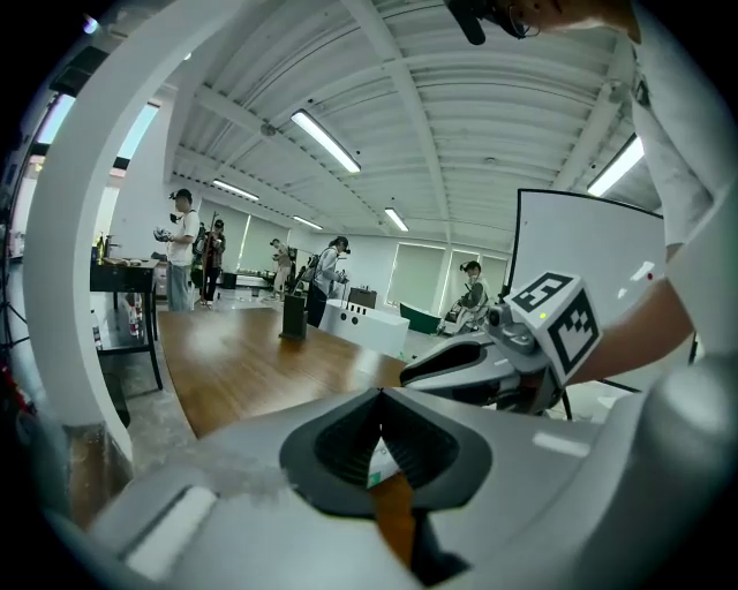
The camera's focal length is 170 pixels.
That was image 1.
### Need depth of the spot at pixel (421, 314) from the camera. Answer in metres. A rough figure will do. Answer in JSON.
{"result_m": 4.5}

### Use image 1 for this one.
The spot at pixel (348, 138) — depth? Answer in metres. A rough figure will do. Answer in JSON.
{"result_m": 1.8}

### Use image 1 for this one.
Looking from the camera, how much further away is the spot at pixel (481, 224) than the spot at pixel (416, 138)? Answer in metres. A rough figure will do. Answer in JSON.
{"result_m": 1.6}

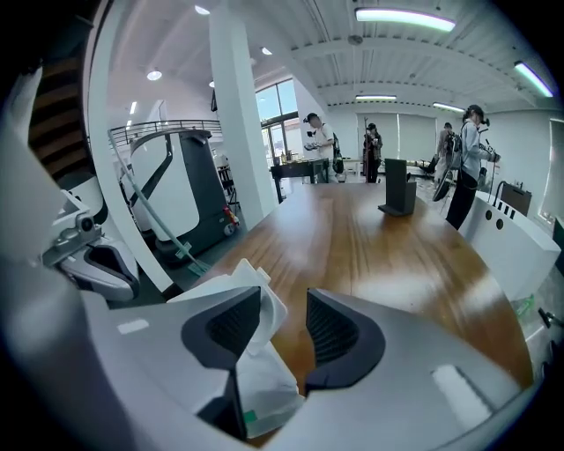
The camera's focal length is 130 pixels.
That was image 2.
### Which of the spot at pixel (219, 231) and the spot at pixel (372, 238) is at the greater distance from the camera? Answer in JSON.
{"result": "spot at pixel (219, 231)"}

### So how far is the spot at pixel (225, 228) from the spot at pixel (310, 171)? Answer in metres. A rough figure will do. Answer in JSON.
{"result_m": 1.0}

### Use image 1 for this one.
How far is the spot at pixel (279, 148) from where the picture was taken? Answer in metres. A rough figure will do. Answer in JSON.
{"result_m": 1.9}

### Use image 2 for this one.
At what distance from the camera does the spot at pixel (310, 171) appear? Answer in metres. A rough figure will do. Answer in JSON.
{"result_m": 1.3}

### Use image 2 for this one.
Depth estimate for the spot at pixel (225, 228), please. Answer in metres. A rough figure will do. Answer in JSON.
{"result_m": 1.2}

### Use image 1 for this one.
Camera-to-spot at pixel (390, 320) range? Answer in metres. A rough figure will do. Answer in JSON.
{"result_m": 2.4}

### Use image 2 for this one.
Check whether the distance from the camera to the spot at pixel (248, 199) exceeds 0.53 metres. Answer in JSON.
{"result": true}

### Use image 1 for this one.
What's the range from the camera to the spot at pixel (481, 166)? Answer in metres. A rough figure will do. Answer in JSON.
{"result_m": 1.8}

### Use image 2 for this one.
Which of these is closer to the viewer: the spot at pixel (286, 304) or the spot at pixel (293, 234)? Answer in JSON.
{"result": "spot at pixel (286, 304)"}

